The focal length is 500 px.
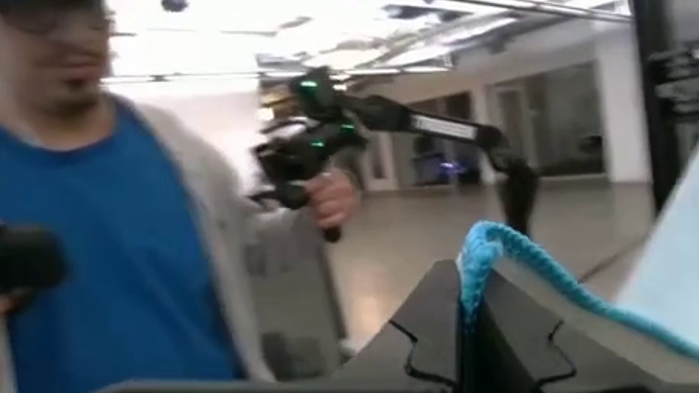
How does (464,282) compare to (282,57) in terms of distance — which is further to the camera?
(282,57)

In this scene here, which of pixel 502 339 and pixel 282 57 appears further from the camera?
pixel 282 57

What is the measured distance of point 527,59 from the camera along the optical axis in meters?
4.814

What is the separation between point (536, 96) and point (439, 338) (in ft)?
17.263

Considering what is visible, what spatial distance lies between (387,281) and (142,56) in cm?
268.0

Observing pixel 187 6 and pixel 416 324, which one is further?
pixel 187 6

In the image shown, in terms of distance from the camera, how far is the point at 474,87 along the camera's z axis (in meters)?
4.984

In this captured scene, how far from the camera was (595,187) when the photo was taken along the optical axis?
4888 mm

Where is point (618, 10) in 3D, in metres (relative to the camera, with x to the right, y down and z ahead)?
(2.472, -1.719, 4.320)

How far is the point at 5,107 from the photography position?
544 millimetres

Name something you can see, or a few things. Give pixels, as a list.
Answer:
- blue shirt (82, 207)

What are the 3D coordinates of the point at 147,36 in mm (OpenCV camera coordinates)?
(-1605, -1284, 4185)

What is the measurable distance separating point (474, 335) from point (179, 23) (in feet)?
14.912

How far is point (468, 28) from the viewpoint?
4735 millimetres

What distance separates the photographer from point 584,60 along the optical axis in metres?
4.690

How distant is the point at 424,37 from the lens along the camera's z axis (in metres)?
4.772

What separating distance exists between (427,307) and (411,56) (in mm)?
5007

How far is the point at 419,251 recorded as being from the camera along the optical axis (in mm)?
4094
